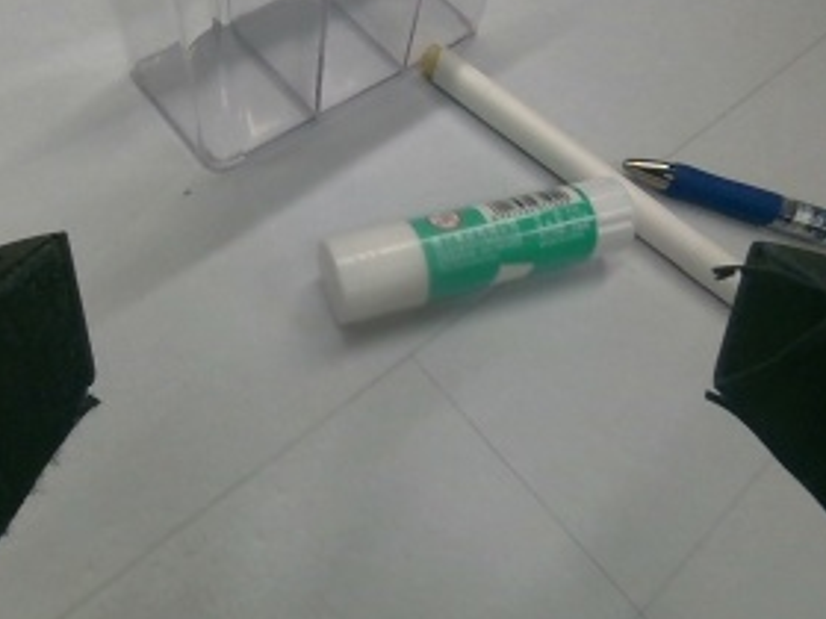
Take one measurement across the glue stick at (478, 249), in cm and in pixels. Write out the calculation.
Real size ≈ 2.3 cm
Edge pixels: (467, 208), (488, 285)
Size in pixels = sqrt((488 - 467)^2 + (285 - 208)^2) = 80 px
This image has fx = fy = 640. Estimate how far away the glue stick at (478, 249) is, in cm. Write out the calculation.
Distance from the camera = focal length * real size / size in pixels = 640 * 2.3 / 80 = 18.4 cm
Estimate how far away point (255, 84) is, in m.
0.209
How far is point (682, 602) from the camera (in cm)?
17.0
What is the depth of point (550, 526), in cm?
17.5
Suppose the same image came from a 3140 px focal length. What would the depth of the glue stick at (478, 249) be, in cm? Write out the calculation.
Distance from the camera = focal length * real size / size in pixels = 3140 * 2.3 / 80 = 90.3 cm
